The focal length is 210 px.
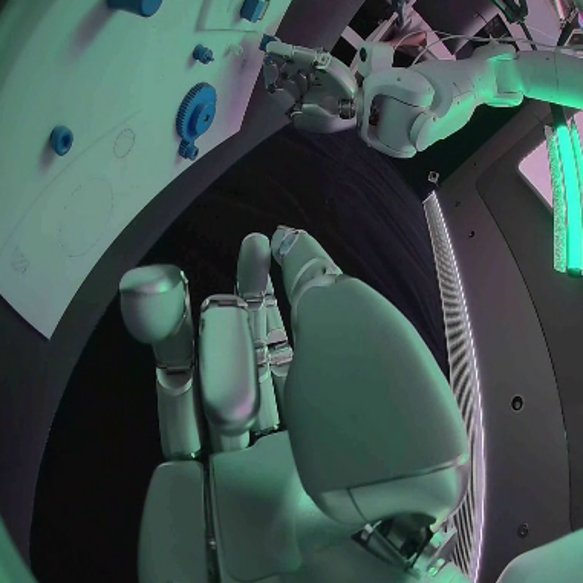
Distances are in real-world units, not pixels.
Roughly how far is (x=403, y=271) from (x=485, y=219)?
1.25 metres

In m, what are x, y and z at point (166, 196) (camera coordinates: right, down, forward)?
(-0.197, -0.120, 0.283)

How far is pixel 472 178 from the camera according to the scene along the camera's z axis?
183.3cm

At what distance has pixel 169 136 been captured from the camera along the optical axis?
7.69 inches

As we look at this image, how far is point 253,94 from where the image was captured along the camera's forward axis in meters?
0.33

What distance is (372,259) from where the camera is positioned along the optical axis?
1149 mm

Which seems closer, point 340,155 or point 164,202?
point 164,202

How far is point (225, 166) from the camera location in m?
0.43

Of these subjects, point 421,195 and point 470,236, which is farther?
point 421,195

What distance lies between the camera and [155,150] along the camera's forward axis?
187 millimetres

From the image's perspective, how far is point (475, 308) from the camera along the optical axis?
49.07 inches

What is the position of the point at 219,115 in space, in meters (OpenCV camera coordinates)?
(-0.113, -0.213, 0.265)

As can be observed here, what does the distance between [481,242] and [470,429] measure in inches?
55.54

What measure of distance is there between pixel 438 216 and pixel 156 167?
2.88m

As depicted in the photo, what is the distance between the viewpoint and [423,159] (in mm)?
2315

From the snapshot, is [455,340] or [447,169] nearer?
[455,340]

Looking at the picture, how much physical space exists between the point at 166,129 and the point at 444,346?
1.78 metres

